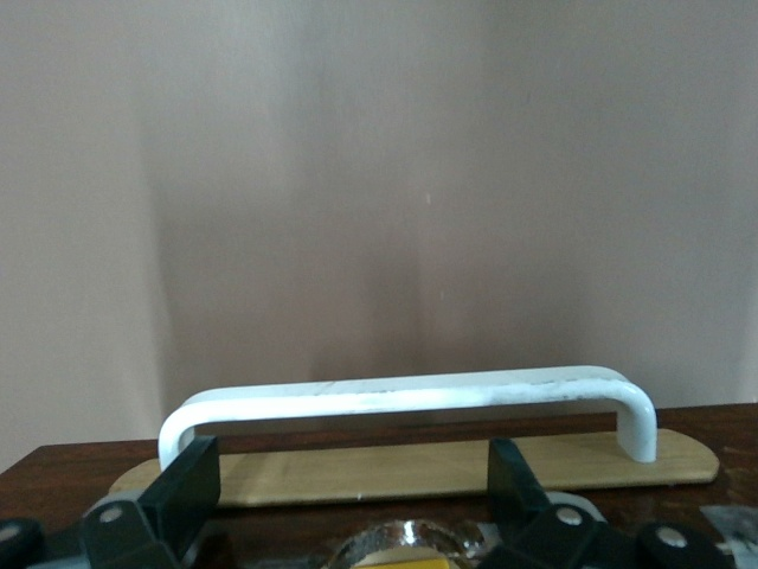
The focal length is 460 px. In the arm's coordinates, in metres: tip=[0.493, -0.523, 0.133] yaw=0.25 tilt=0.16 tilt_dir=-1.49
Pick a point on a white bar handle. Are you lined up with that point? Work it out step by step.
White bar handle: at (403, 396)
Where the gripper would land: (361, 411)
Error right in the picture ≈ 0.019 m
Error up in the picture ≈ 0.025 m
Picture right, in the arm's axes = (cos(yaw), sin(yaw)) = (cos(0.25), sin(0.25)) = (0.969, 0.247)
Picture up, in the arm's axes = (-sin(yaw), cos(yaw)) = (-0.247, 0.969)
Move = error right * picture right + error up * picture up = 0.019 * (0.969, 0.247) + 0.025 * (-0.247, 0.969) = (0.012, 0.029) m
Target = tip + move = (0.493, -0.523) + (0.012, 0.029) = (0.505, -0.494) m
Distance to move = sqrt(0.012^2 + 0.029^2) = 0.031 m
Lined up (within 0.02 m)? 0.031 >= 0.02, so no
